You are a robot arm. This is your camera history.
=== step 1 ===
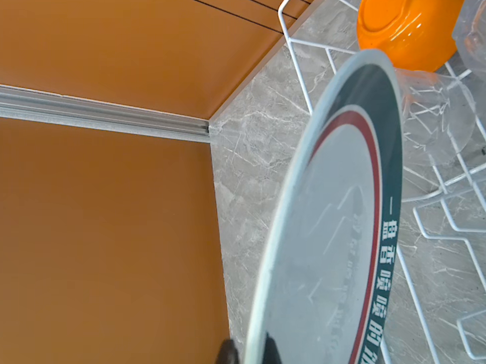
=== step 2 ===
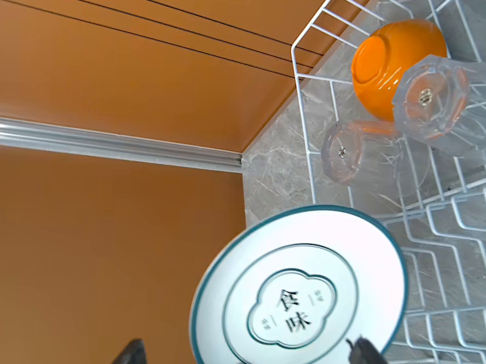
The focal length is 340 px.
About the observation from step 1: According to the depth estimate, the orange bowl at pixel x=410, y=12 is 29.4cm from the camera.
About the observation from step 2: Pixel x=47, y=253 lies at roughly 71.4cm from the camera.
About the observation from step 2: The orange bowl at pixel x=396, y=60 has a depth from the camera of 35.6cm.
